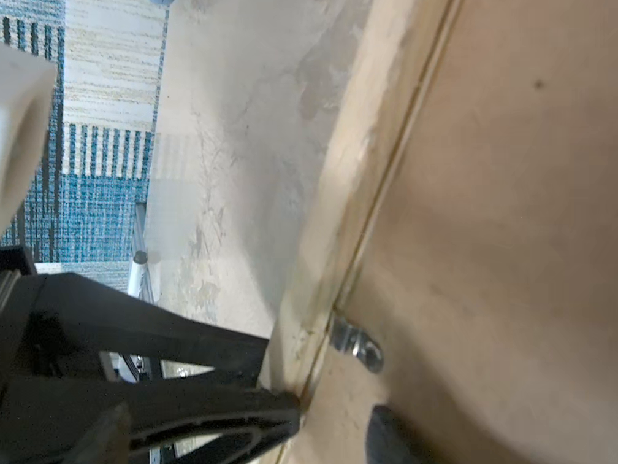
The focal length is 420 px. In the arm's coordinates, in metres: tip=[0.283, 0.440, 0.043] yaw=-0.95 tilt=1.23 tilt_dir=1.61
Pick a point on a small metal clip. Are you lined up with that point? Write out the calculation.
Small metal clip: at (358, 348)
Going straight down, the gripper lands at: (360, 406)
Error right in the picture ≈ 0.000 m
Error up in the picture ≈ 0.014 m
Picture right, in the arm's axes = (cos(yaw), sin(yaw)) = (cos(-0.95), sin(-0.95)) = (0.582, -0.813)
Picture up, in the arm's axes = (-sin(yaw), cos(yaw)) = (0.813, 0.582)
Move = error right × picture right + error up × picture up = 0.000 × (0.582, -0.813) + 0.014 × (0.813, 0.582) = (0.011, 0.008) m
New position = tip + move = (0.283, 0.440) + (0.011, 0.008) = (0.294, 0.448) m
Length of the move = √(0.011² + 0.008²) = 0.014 m
Lined up (within 0.02 m)? 0.014 < 0.02, so yes
